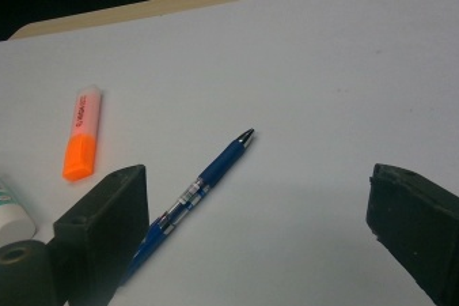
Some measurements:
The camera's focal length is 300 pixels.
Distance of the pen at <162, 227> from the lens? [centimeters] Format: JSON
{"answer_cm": 19.0}
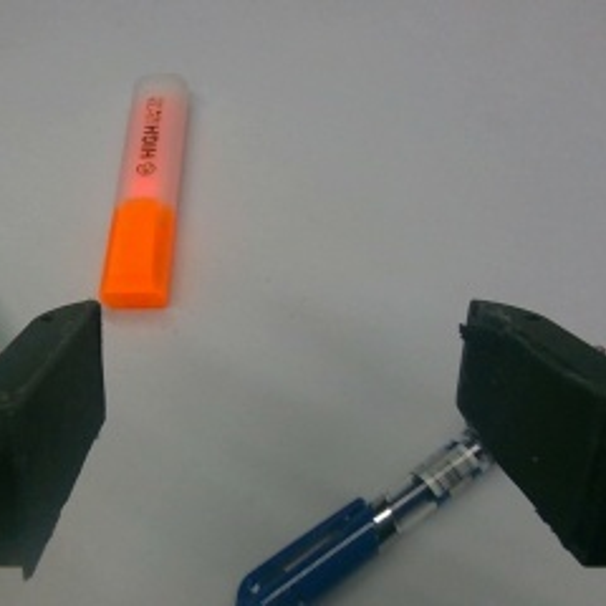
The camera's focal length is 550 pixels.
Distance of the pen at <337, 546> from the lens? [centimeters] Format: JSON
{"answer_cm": 14.2}
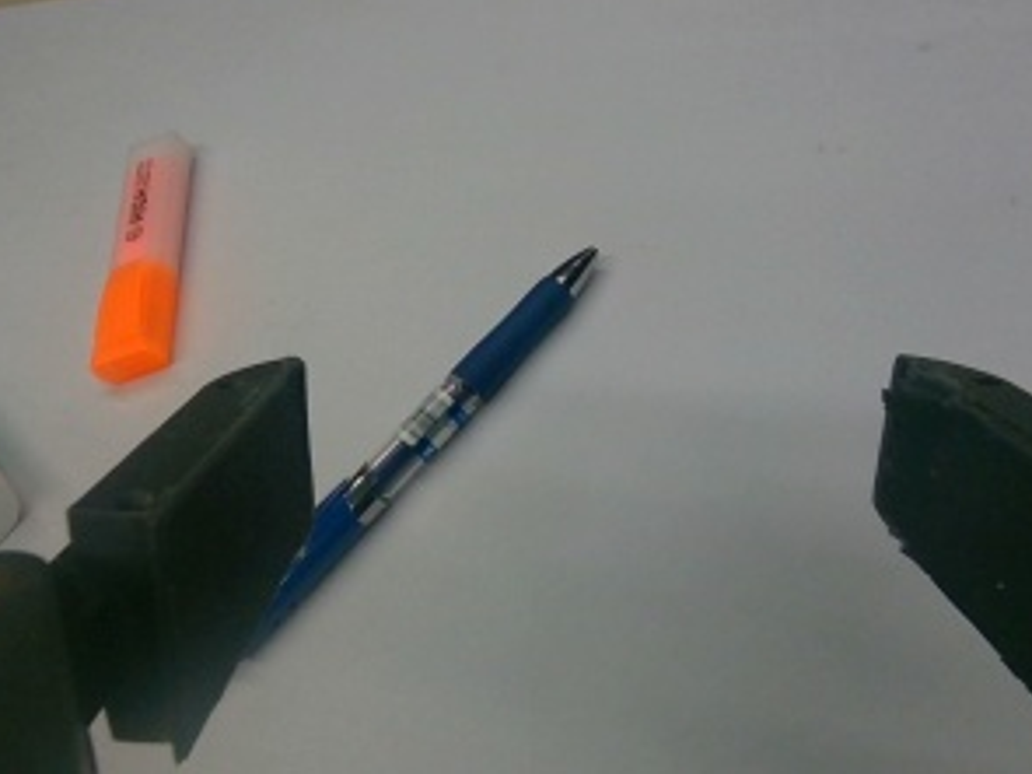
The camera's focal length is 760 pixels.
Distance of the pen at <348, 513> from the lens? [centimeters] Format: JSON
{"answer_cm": 18.5}
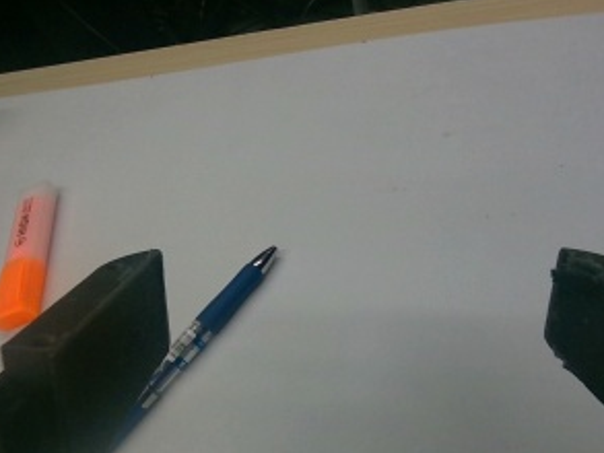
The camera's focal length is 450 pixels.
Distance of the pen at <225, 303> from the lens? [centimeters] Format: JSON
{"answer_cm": 21.5}
